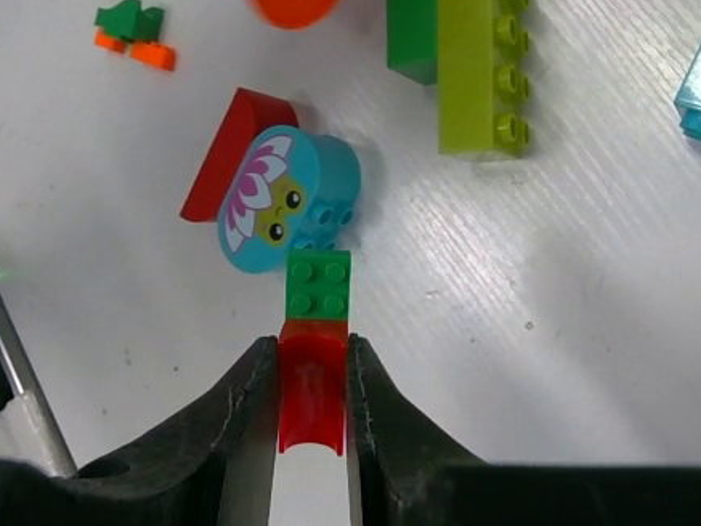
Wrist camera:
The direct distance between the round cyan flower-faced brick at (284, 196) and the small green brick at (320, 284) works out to 10.2 centimetres.
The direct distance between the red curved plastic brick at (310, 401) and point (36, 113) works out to 32.4 centimetres.
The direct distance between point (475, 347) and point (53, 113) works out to 28.8 centimetres.
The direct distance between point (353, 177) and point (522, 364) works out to 10.0 centimetres.
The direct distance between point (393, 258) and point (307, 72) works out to 9.2 centimetres.
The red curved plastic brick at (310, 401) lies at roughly 14.8 centimetres from the camera.
